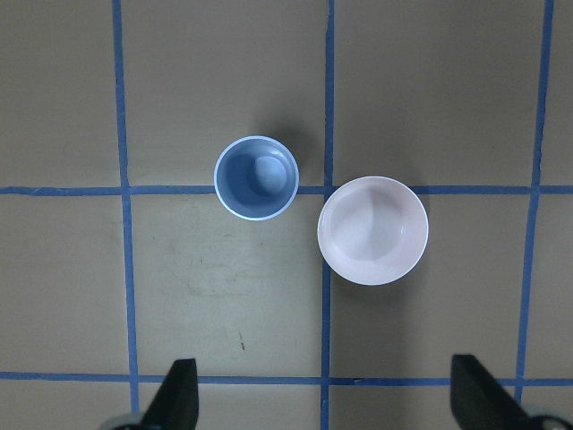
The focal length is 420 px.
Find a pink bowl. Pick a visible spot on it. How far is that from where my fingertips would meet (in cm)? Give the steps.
Where the fingertips would meet: at (321, 365), depth ≈ 16.0 cm
Pink bowl: at (373, 230), depth ≈ 48.7 cm
Forward = object depth − fingertip depth = 48.7 − 16.0 = 32.7 cm
Right of the fingertips ≈ 8.7 cm
Down from the fingertips ≈ -4.1 cm
Total distance = √(forward² + right² + down²) = √(32.7² + 8.7² + (-4.1)²) = 34.1 cm
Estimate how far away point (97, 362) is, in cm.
51.9
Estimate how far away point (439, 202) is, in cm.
48.5
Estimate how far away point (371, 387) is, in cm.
51.6
